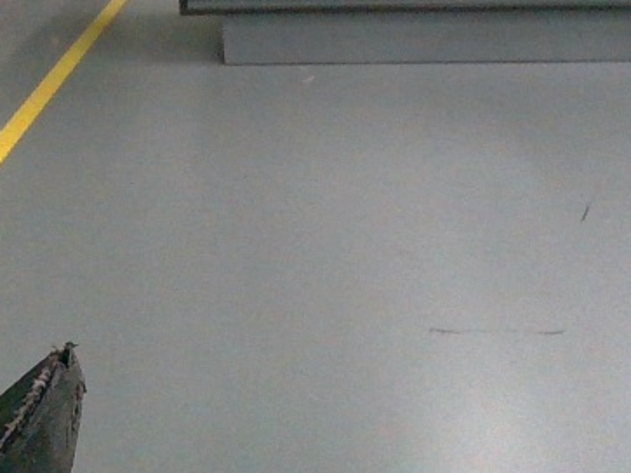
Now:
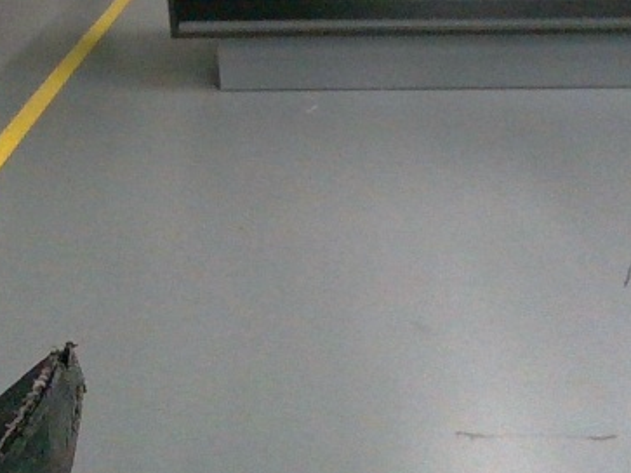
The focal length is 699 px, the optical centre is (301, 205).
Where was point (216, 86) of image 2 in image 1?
[220, 60]
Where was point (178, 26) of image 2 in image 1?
[186, 4]
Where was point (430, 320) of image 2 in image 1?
[414, 250]
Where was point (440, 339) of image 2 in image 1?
[423, 264]
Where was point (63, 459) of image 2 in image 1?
on the gripper
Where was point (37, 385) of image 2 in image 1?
on the gripper
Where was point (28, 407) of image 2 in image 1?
on the gripper
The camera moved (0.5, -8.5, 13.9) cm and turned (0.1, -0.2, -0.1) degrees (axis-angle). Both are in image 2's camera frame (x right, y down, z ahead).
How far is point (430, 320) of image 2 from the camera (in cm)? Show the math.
Match in image 1: (414, 250)
Lens distortion: small
Without the rotation = (414, 250) rotated by (-0.1, 0.2, 0.1) degrees = (416, 251)
Shift in y = 251 - 320 = -69 px
Pixels from centre = 251 - 205 = 46 px
Depth = (focal length × move down - pixels from centre × move ahead) / shift = (699 × (-8.5) - 46 × 13.9) / (-69) = (-5941.5 - 639.4) / (-69) = -6580.9 / (-69) = 95.4 cm
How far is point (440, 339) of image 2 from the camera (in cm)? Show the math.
Match in image 1: (423, 264)
Lens distortion: small
Without the rotation = (423, 264) rotated by (-0.1, 0.2, 0.1) degrees = (425, 265)
Shift in y = 265 - 339 = -74 px
Pixels from centre = 265 - 205 = 60 px
Depth = (focal length × move down - pixels from centre × move ahead) / shift = (699 × (-8.5) - 60 × 13.9) / (-74) = (-5941.5 - 834) / (-74) = -6775.5 / (-74) = 91.6 cm
